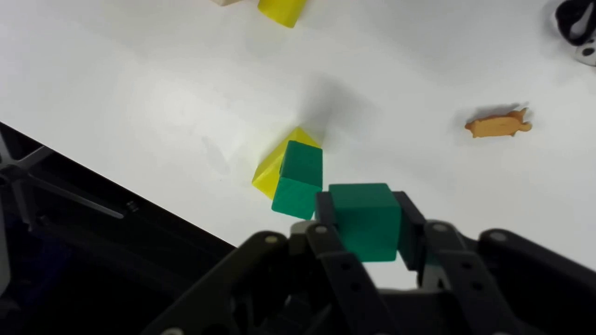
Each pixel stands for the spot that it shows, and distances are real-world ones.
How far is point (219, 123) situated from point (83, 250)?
142.4 cm

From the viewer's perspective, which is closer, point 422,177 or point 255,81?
point 255,81

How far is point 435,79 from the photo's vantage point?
0.901 ft

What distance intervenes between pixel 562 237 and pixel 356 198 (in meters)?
0.311

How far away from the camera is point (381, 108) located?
29.0 cm

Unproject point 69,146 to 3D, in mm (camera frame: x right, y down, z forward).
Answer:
(-220, -22, 325)

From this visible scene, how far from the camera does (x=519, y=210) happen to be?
333mm

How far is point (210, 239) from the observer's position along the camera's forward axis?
4.326 feet

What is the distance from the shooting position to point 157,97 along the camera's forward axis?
29.8 cm

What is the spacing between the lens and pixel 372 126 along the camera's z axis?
0.299 m

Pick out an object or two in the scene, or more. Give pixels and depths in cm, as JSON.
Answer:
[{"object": "yellow block", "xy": [266, 173], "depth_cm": 29.5}]

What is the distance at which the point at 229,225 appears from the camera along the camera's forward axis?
36.2 cm

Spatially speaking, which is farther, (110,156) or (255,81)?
(110,156)

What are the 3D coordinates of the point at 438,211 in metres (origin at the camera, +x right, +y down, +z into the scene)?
(0.138, 0.042, 0.340)

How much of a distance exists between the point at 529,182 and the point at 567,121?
0.062m

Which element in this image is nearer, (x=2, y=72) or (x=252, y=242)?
(x=252, y=242)

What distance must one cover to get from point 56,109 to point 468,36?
353 mm

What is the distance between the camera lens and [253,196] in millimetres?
343
